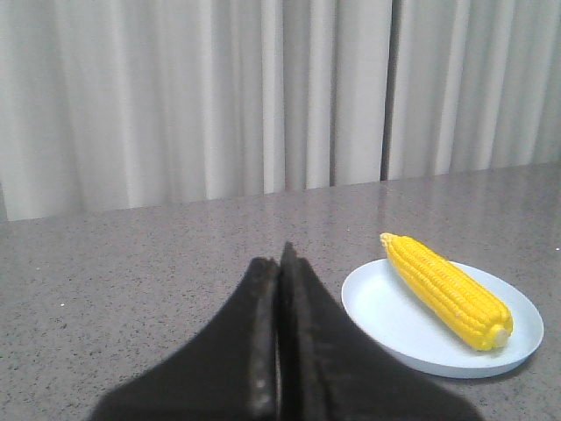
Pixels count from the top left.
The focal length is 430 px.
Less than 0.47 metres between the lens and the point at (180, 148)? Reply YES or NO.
NO
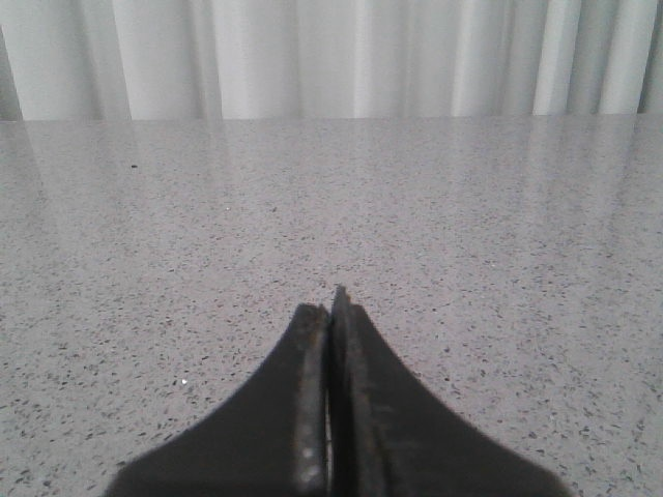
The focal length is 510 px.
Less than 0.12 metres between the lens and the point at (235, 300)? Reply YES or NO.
NO
